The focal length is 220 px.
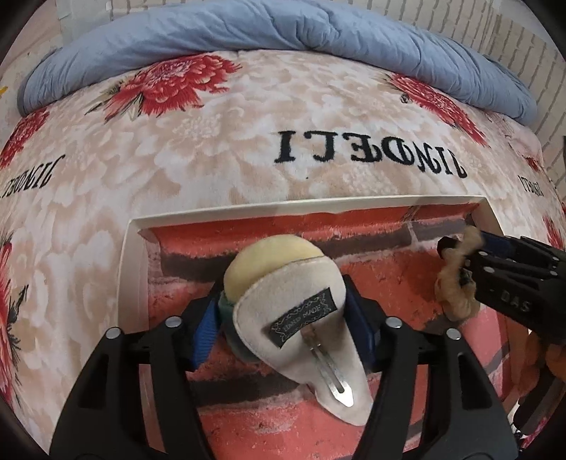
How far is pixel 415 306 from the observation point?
133 millimetres

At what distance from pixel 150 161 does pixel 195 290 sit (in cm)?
13.8

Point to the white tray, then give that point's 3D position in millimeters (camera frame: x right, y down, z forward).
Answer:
[308, 204], at (15, -12, 130)

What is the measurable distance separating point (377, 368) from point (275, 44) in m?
0.549

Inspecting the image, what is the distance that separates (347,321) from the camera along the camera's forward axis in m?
0.095

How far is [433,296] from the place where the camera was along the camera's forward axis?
0.138 metres

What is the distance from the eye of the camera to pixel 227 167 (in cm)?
18.1

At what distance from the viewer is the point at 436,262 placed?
0.154m

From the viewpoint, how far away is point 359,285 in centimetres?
13.8

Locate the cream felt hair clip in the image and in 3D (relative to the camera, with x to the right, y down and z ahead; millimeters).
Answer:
(301, 318), at (8, 41, 89)

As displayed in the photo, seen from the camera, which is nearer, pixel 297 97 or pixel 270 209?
pixel 270 209

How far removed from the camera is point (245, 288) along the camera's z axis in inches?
3.57

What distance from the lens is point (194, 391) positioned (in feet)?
0.304

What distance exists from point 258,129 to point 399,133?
7.28 inches

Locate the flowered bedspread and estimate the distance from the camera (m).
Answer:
(219, 149), 0.192 m

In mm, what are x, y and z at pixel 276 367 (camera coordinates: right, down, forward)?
(-3, 66, 87)

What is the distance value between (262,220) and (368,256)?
0.081 meters

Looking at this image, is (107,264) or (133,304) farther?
(107,264)

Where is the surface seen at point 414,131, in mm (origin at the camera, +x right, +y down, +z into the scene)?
(190, -135, 255)

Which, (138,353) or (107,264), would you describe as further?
(107,264)
